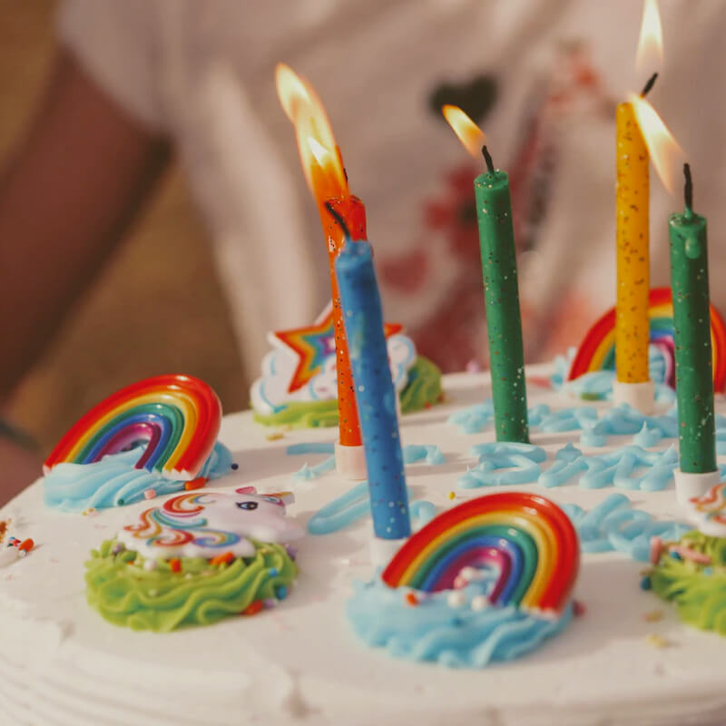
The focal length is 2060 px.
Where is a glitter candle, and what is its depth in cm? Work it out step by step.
Position in the image: (372, 395)
Edge pixels: (330, 209), (388, 555)
Apparent span = √((388 - 330)² + (555 - 209)²) = 351 px
Physical span ≈ 6.6 cm
Depth = focal length · physical span / apparent span = 2060 · 6.6 / 351 = 38.7 cm
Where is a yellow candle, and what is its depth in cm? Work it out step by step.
Position in the image: (632, 246)
Edge pixels: (632, 381), (647, 83)
Apparent span = √((647 - 632)² + (381 - 83)²) = 298 px
Physical span ≈ 7.0 cm
Depth = focal length · physical span / apparent span = 2060 · 7.0 / 298 = 48.4 cm
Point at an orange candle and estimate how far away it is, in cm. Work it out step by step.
Position in the image: (338, 201)
Edge pixels: (287, 66), (361, 446)
Apparent span = √((361 - 287)² + (446 - 66)²) = 387 px
Physical span ≈ 8.2 cm
Depth = focal length · physical span / apparent span = 2060 · 8.2 / 387 = 43.6 cm
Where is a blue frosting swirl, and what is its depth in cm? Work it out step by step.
Position in the image: (447, 625)
Edge pixels: (345, 612), (559, 632)
Apparent span = √((559 - 345)² + (632 - 612)²) = 215 px
Physical span ≈ 3.9 cm
Depth = focal length · physical span / apparent span = 2060 · 3.9 / 215 = 37.4 cm
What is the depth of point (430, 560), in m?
0.39
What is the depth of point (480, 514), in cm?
39.0
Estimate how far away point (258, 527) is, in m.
0.41
